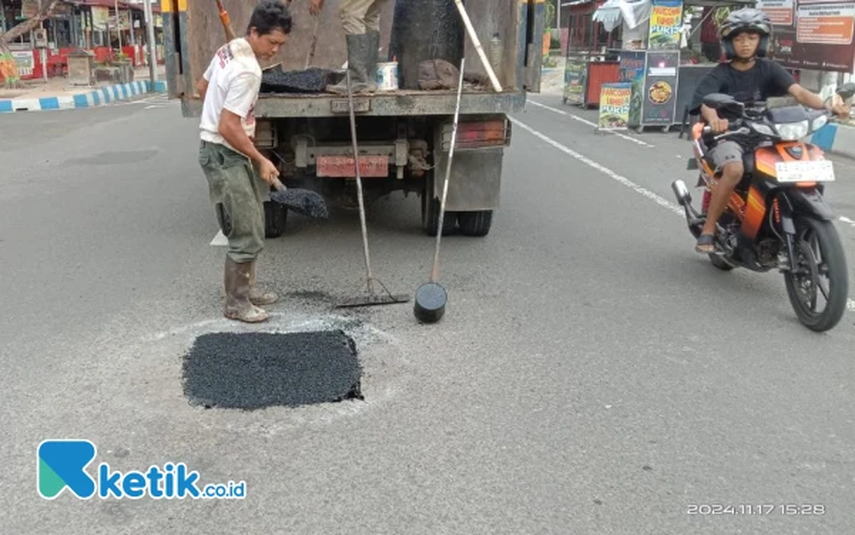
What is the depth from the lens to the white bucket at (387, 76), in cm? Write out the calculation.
Edge pixels: (388, 61), (388, 91)
Actual size parallel to the image plane ~ 22.7 cm
Size in the image = 91 - 61 = 30 px
Focal length ~ 790 px
Distance from the camera = focal length * actual size / size in the image = 790 * 22.7 / 30 = 597.8 cm
